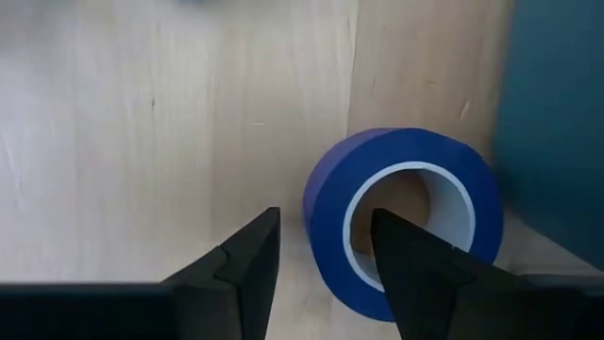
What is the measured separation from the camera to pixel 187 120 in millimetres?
106

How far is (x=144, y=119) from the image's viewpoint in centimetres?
10.5

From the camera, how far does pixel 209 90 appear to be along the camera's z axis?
10.5 cm

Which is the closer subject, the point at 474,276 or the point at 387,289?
the point at 474,276

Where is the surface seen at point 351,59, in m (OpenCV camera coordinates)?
(0.018, -0.038, 0.108)

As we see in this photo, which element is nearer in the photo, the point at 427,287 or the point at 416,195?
the point at 427,287

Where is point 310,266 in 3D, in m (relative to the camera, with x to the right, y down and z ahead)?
(0.003, 0.037, 0.117)

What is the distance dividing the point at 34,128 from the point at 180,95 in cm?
5.0

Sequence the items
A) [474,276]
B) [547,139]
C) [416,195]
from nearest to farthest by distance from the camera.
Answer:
[474,276] → [547,139] → [416,195]

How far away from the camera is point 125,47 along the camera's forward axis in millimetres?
101

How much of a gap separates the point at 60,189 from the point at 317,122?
3.64 inches

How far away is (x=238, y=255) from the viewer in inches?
2.73

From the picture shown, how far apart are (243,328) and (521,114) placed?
10.4cm

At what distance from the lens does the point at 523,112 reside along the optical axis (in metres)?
0.098

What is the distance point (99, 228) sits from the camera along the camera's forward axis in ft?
0.356

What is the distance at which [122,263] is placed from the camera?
0.363 ft

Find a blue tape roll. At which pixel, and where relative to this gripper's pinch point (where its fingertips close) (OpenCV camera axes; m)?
(406,146), offset (0.021, -0.025, -0.018)

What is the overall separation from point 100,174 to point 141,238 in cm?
2.6
